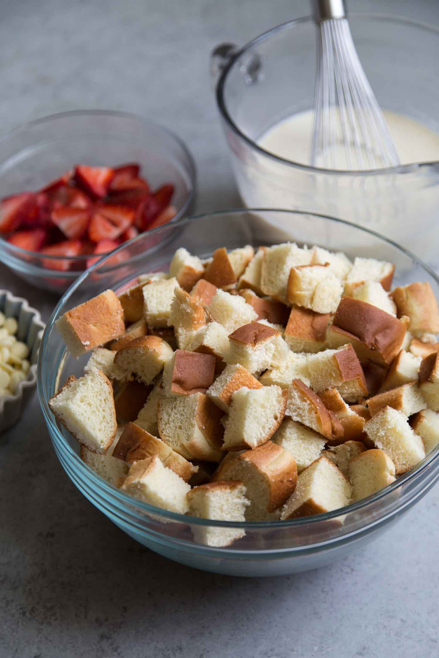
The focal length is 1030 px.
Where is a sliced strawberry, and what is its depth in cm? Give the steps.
Position in the image: (61, 251)
Edges: (43, 265), (81, 243)
Size in pixels = √((81 - 43)² + (265 - 243)²) = 44 px
True size ≈ 3.0 cm
Distance from the camera = focal length · true size / size in pixels = 1030 · 3.0 / 44 = 70.2 cm
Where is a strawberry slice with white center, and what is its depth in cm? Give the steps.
Position in the image: (110, 222)
Edges: (88, 233), (133, 210)
Size in pixels = √((133 - 88)² + (233 - 210)²) = 51 px
True size ≈ 3.4 cm
Distance from the camera = focal length · true size / size in pixels = 1030 · 3.4 / 51 = 68.7 cm
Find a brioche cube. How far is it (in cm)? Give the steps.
Position in the image: (261, 478)
Edges: (240, 453), (282, 504)
Size in pixels = √((282 - 240)² + (504 - 453)²) = 66 px
True size ≈ 3.2 cm
Distance from the camera = focal length · true size / size in pixels = 1030 · 3.2 / 66 = 49.9 cm
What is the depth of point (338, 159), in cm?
69.6
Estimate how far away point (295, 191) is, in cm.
65.5
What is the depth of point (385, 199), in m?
0.641
